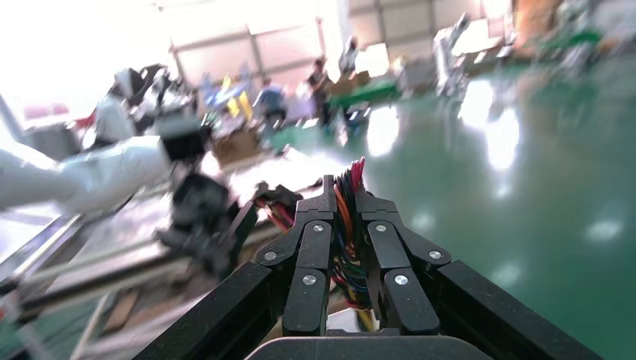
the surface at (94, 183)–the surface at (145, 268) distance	648mm
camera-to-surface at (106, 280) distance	1037mm
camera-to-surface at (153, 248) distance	1118mm
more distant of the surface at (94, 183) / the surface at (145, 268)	the surface at (145, 268)
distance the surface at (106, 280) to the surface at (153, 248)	163mm
